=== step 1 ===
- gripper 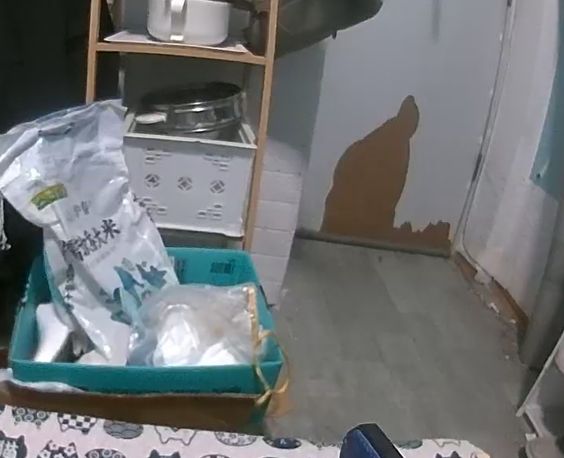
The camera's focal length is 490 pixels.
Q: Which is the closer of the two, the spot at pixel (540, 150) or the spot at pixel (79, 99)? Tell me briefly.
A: The spot at pixel (79, 99) is closer.
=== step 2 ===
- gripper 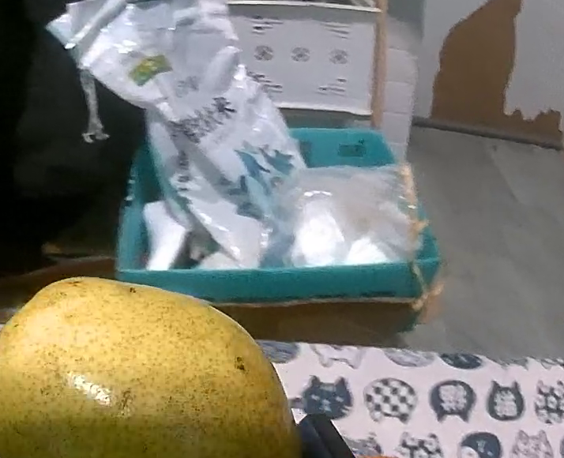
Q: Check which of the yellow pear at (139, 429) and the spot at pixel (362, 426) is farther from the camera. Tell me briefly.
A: It's the spot at pixel (362, 426).
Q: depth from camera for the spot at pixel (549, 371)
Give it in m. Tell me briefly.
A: It's 0.37m away.
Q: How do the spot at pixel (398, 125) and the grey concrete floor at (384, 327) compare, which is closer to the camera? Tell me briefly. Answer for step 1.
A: The grey concrete floor at (384, 327) is closest.
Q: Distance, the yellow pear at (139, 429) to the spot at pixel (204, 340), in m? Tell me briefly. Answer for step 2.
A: roughly 0.02m
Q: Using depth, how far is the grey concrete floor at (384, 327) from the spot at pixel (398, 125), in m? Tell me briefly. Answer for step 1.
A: Estimated: 0.71m.
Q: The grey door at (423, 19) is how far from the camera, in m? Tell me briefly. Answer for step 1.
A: Estimated at 1.54m.
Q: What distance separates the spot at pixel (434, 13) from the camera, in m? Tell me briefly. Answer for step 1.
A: It's about 1.53m away.
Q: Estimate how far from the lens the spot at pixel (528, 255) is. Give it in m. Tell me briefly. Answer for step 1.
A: Roughly 1.61m.
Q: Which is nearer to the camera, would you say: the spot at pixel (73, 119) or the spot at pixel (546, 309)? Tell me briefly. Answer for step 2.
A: Should be the spot at pixel (73, 119).
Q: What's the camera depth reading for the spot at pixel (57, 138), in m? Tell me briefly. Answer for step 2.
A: It's 0.58m away.
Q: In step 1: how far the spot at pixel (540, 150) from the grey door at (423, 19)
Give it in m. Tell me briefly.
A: Somewhere around 0.59m.
